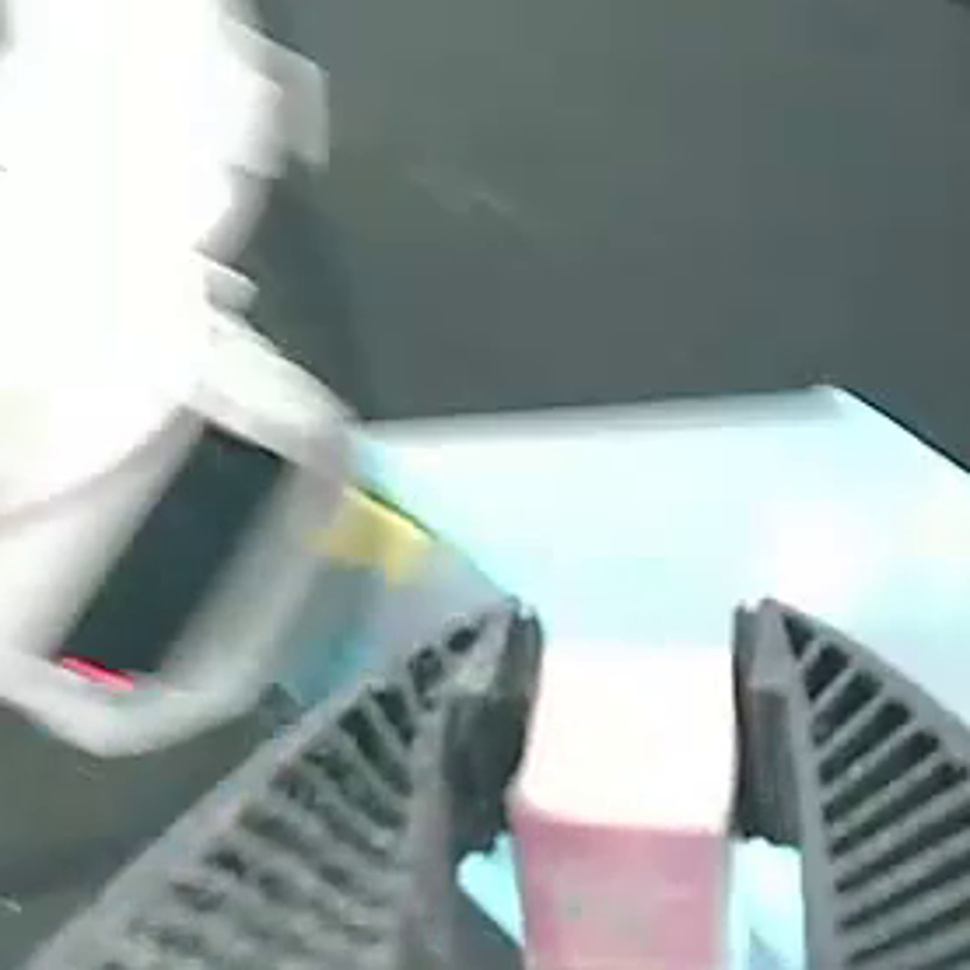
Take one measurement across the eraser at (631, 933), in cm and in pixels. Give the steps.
True size ≈ 1.7 cm
Edge pixels: (523, 933), (733, 933)
Size in the image = 733 - 523 = 210 px
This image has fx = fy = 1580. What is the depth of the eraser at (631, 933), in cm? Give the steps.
Depth = focal length * true size / size in the image = 1580 * 1.7 / 210 = 12.8 cm
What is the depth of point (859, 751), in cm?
11.1
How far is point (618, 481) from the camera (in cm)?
39.7
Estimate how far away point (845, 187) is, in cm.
47.8
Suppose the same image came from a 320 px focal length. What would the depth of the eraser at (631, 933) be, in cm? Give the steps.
Depth = focal length * true size / size in the image = 320 * 1.7 / 210 = 2.6 cm
